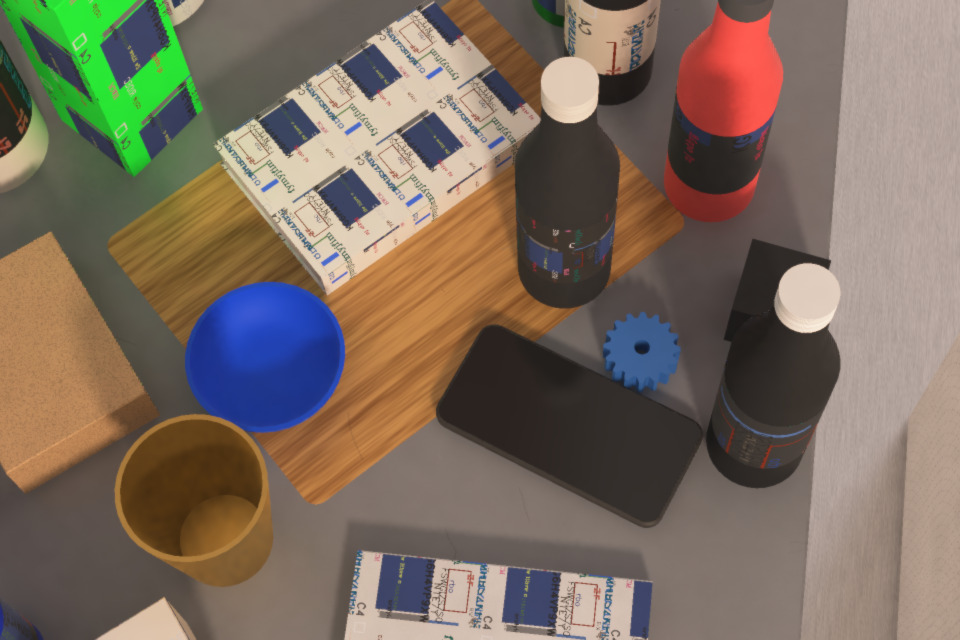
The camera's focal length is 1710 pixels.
I'd like the distance from the camera to the bottle near (723,112). (Unit: centimeters) A rough figure will do. Write numbers in words.
ninety-eight centimetres
Depth to point (635,552), please. (Unit: centimeters) A rough figure will do. Write numbers in words.
one hundred three centimetres
Looking at this photo, what's the depth of the phone near (570,425) (centimeters)? A rough figure will do. Write numbers in words.
one hundred five centimetres
Am I right that the bowl near (265,356) is closer to the camera than point (923,71), or not? Yes or no?
yes
I want to know how far the gear near (644,340) is from the camera. (Unit: centimeters) A rough figure will do. Write numbers in words.
one hundred six centimetres
Guess how far point (639,495) is from the lens. (Unit: centimeters) A rough figure will do. Write numbers in words.
one hundred three centimetres
Depth reading at point (470,260) (centimeters)? A rough figure will do. Write numbers in words.
one hundred ten centimetres
So how far away from us is point (417,180) in this picture (centimeters)? A rough figure will do. Write numbers in words.
one hundred ten centimetres
